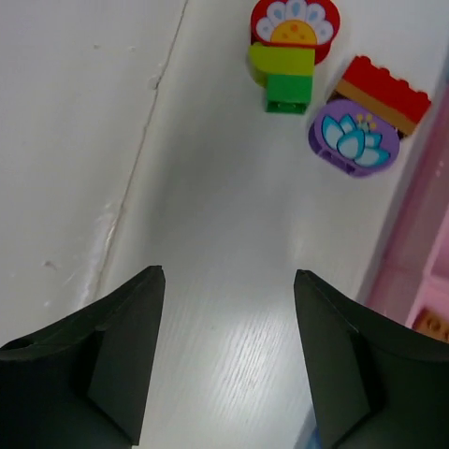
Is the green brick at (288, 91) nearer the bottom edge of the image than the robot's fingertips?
no
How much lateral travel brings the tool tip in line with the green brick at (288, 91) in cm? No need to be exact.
4 centimeters right
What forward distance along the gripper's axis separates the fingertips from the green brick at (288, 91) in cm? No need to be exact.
16 centimeters
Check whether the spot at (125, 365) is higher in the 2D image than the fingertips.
no
